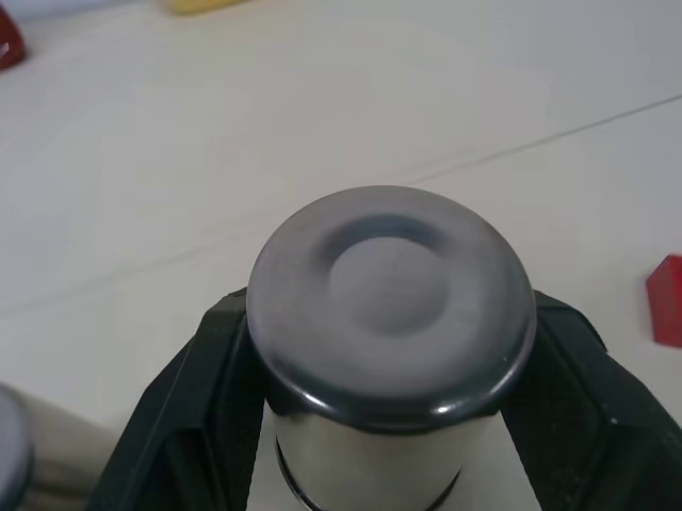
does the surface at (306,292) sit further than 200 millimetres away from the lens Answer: no
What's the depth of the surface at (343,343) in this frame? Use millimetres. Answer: 64 millimetres
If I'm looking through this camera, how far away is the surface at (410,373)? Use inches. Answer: 2.4 inches
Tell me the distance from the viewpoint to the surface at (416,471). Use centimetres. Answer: 7.3 centimetres
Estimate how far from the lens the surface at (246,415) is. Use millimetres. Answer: 71 millimetres
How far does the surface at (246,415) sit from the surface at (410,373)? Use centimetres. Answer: 3.0 centimetres
